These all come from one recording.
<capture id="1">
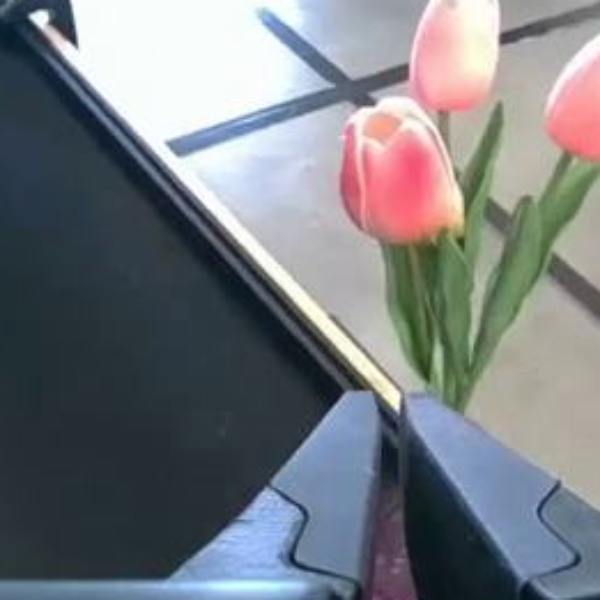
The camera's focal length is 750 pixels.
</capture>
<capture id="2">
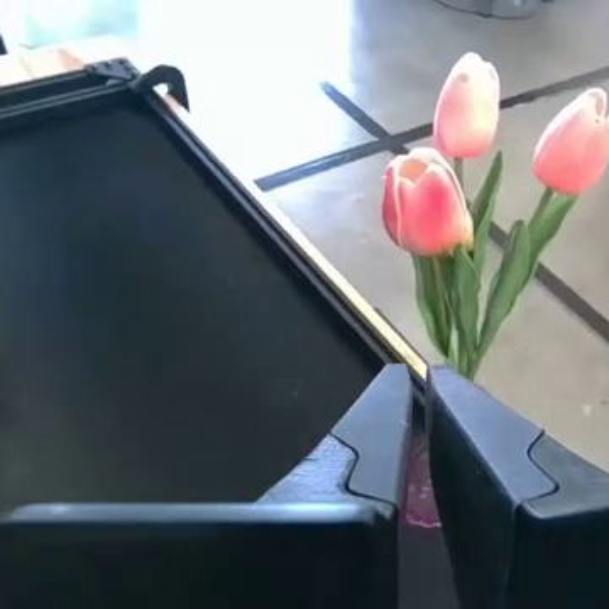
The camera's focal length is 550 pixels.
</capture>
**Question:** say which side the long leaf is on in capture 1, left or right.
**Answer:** Right.

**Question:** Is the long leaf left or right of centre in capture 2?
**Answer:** Right.

